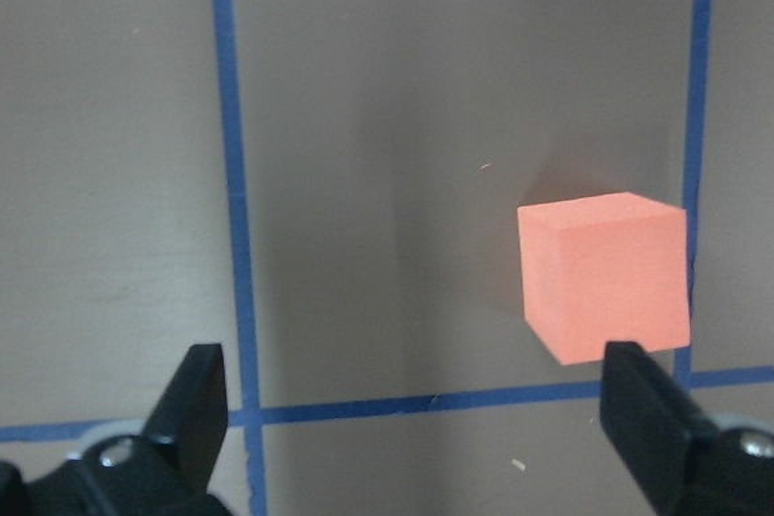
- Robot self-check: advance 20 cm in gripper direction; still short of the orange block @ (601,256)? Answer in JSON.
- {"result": false}
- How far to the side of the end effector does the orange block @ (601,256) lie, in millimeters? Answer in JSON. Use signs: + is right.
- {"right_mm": 90}
